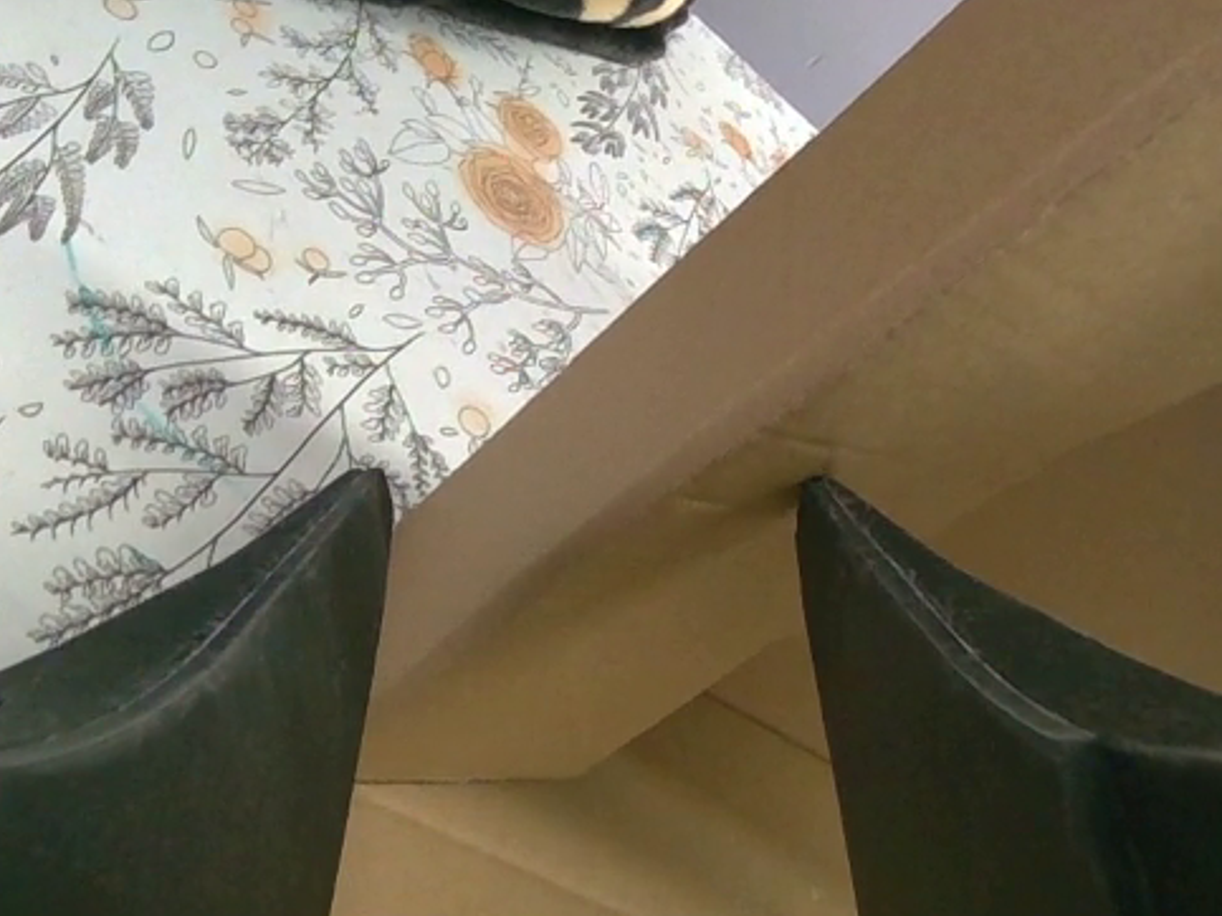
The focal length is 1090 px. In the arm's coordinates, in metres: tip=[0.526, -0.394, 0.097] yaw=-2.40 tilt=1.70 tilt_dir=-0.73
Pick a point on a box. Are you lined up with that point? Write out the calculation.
Box: at (1157, 302)
Going straight down, the gripper lands at: (599, 495)
Gap right in the image: about 0.040 m
Gap up in the image: about 0.008 m
Image right, in the arm's axes = (cos(yaw), sin(yaw)) = (cos(-2.40), sin(-2.40)) = (-0.737, -0.675)
Image up, in the arm's axes = (-sin(yaw), cos(yaw)) = (0.675, -0.737)
Move = gap right * image right + gap up * image up = 0.040 * (-0.737, -0.675) + 0.008 * (0.675, -0.737) = (-0.024, -0.033) m
New position = tip + move = (0.526, -0.394) + (-0.024, -0.033) = (0.502, -0.427) m
Distance to move = sqrt((-0.024)^2 + (-0.033)^2) = 0.041 m
Lined up (within 0.02 m)? 0.041 >= 0.02, so no
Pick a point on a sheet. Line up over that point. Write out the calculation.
Sheet: at (39, 256)
Going straight down, the gripper lands at: (599, 495)
Gap right in the image: about -0.080 m
Gap up in the image: about 0.074 m
Image right, in the arm's axes = (cos(yaw), sin(yaw)) = (cos(-2.40), sin(-2.40)) = (-0.737, -0.675)
Image up, in the arm's axes = (-sin(yaw), cos(yaw)) = (0.675, -0.737)
Move = gap right * image right + gap up * image up = -0.080 * (-0.737, -0.675) + 0.074 * (0.675, -0.737) = (0.109, -0.001) m
New position = tip + move = (0.526, -0.394) + (0.109, -0.001) = (0.635, -0.395) m
Distance to move = sqrt(0.109^2 + (-0.001)^2) = 0.109 m
Lined up to begin with (within 0.02 m)? 0.109 >= 0.02, so no
